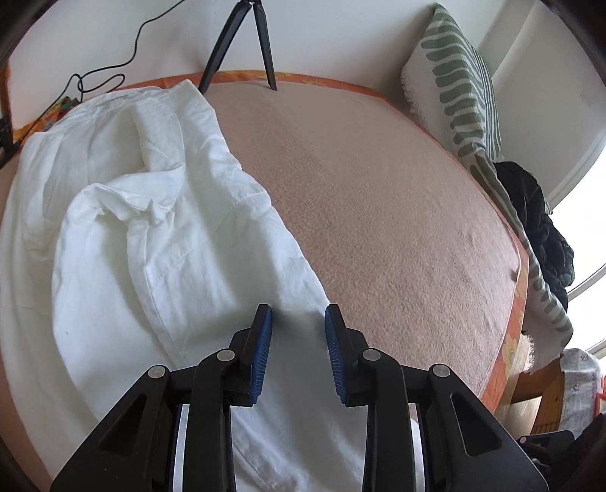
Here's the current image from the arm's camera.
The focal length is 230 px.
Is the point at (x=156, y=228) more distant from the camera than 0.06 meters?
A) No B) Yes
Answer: B
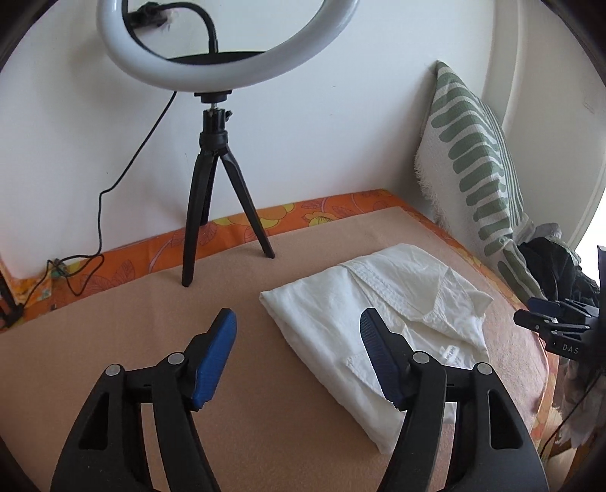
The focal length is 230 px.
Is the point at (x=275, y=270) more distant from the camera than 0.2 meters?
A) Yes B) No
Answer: A
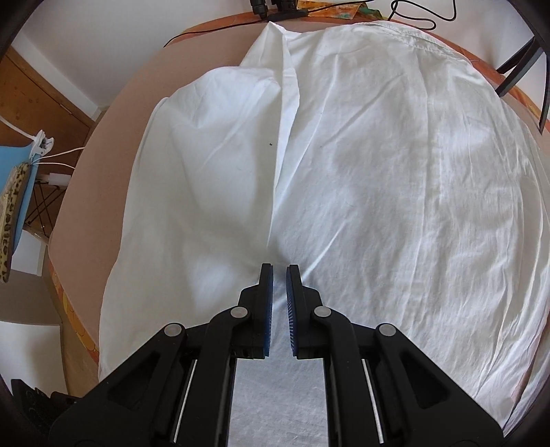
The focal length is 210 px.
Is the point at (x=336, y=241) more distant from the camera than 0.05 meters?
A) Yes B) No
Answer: A
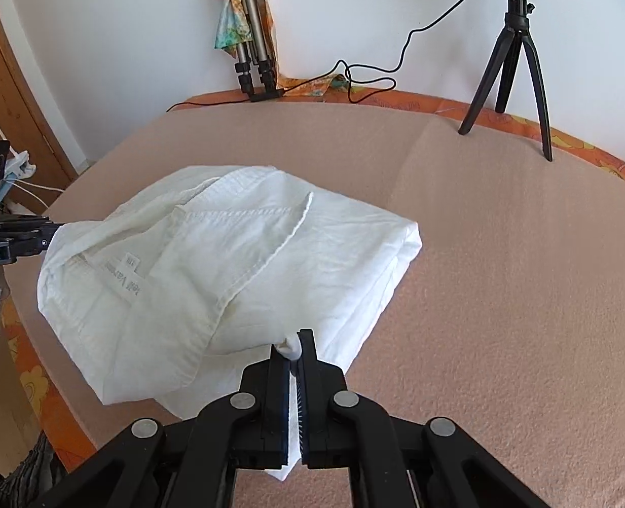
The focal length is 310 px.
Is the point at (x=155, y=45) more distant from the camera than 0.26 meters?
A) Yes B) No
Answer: A
